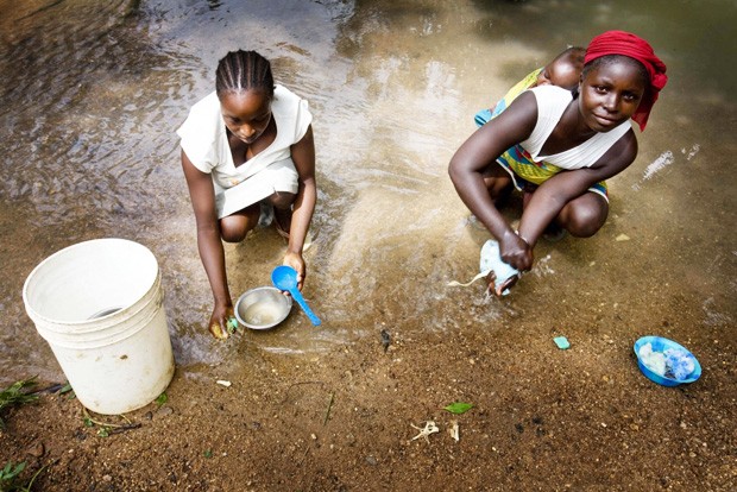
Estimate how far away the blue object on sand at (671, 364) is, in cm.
223.8
